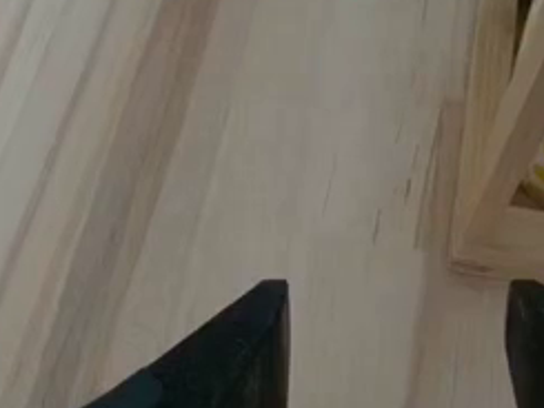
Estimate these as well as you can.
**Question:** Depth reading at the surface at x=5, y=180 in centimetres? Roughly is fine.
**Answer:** 32 centimeters

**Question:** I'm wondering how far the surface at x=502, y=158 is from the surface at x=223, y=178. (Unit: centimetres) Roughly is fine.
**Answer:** 14 centimeters

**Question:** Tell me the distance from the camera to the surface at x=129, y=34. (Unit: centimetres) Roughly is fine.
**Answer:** 34 centimeters

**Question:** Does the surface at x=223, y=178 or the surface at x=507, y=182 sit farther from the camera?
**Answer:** the surface at x=223, y=178

